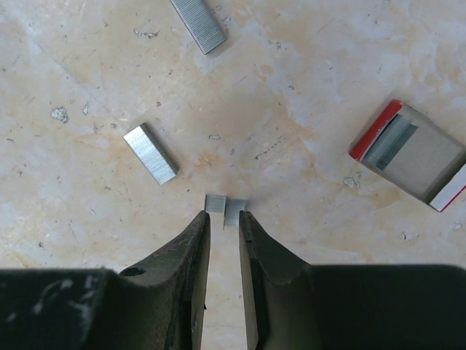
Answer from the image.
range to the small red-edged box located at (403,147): 165 millimeters
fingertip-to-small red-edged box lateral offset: right by 103 millimeters
